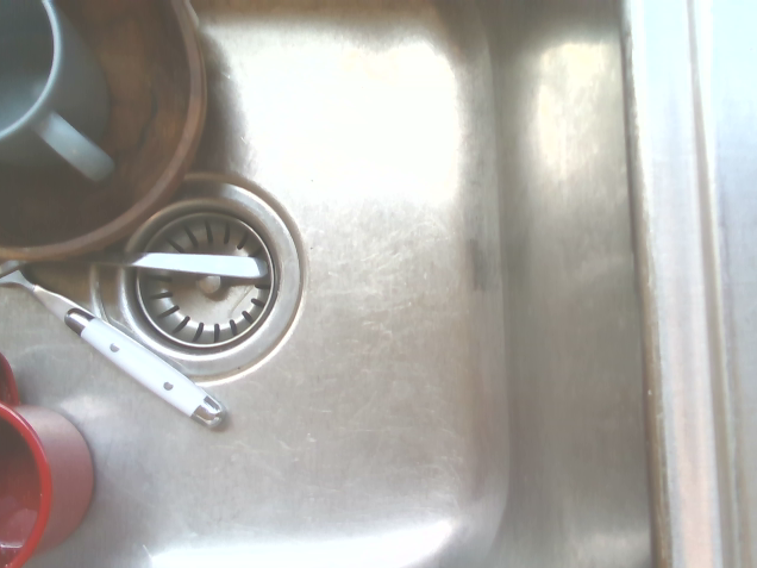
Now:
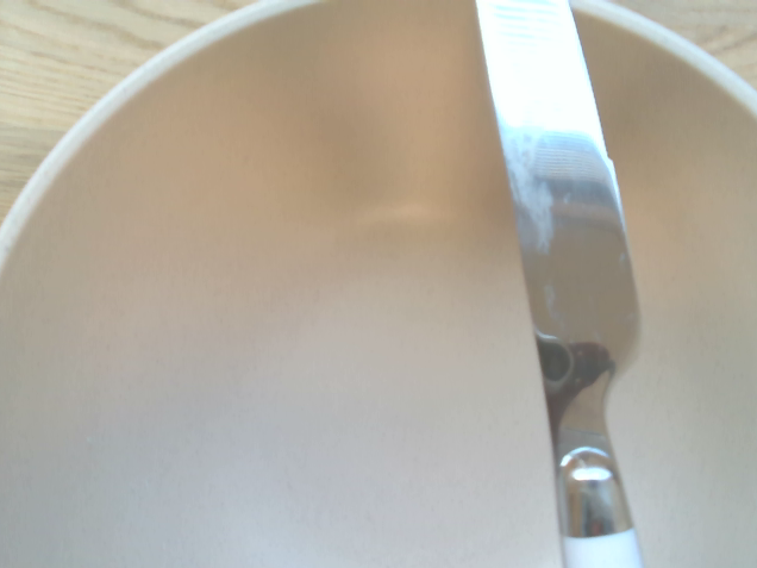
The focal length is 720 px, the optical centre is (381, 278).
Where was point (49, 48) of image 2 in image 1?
out of view
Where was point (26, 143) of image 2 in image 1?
out of view
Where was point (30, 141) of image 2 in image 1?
out of view
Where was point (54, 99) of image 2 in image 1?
out of view
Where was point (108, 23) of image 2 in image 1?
out of view
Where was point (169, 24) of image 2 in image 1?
out of view
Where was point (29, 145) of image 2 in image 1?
out of view
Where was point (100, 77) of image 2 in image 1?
out of view
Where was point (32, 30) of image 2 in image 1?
out of view
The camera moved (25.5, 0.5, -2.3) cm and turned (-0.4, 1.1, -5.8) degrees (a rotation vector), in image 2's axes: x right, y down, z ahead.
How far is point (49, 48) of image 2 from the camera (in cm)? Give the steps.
Match in image 1: out of view, so can't triangulate
Estimated depth ≈ 23.1 cm
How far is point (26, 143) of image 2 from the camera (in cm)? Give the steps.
Match in image 1: out of view, so can't triangulate
Estimated depth ≈ 23.0 cm
